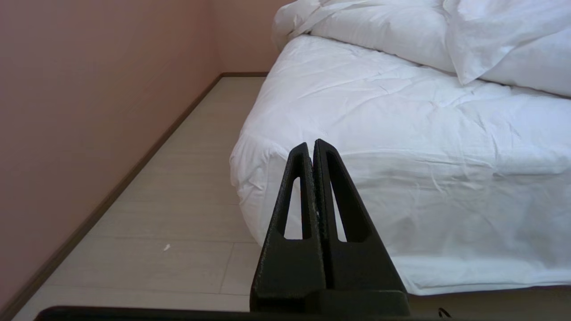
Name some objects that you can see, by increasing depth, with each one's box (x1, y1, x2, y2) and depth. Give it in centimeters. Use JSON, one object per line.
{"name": "white bed", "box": [230, 34, 571, 295], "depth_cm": 45.2}
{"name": "white pillow", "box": [443, 0, 571, 95], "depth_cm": 55.0}
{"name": "white duvet", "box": [273, 0, 571, 96], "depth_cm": 55.0}

